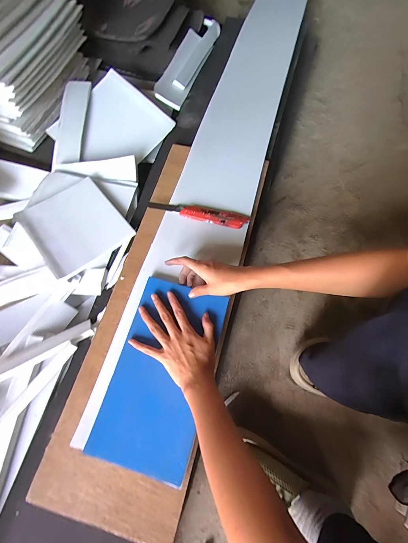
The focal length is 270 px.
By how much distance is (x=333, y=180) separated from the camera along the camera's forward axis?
667 millimetres

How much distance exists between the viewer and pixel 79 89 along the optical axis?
0.65 metres

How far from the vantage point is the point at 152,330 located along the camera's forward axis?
43.6cm

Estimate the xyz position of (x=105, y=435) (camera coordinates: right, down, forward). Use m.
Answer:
(-0.146, 0.242, 0.392)

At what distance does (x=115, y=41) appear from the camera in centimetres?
71.1

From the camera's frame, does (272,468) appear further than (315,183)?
No

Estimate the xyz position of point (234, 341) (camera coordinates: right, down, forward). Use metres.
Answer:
(0.063, 0.144, 0.547)

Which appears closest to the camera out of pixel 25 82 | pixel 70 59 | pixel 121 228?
pixel 121 228

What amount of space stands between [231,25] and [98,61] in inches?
15.80

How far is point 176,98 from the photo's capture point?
2.138 feet

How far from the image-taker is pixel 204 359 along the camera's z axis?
408 millimetres

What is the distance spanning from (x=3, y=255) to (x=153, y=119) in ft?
1.54

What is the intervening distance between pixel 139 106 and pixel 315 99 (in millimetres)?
499

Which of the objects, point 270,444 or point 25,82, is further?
point 25,82

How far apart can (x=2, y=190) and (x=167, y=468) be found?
27.28 inches

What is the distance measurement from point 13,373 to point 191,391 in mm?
319

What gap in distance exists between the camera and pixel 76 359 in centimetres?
46.7

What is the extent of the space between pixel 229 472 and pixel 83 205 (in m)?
0.53

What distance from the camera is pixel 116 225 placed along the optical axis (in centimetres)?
54.1

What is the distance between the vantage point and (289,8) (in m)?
0.71

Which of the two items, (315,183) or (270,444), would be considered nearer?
(270,444)

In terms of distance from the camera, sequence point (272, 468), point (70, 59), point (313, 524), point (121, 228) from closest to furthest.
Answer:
point (313, 524) → point (272, 468) → point (121, 228) → point (70, 59)

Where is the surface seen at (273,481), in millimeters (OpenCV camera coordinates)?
(105, 317, 400)
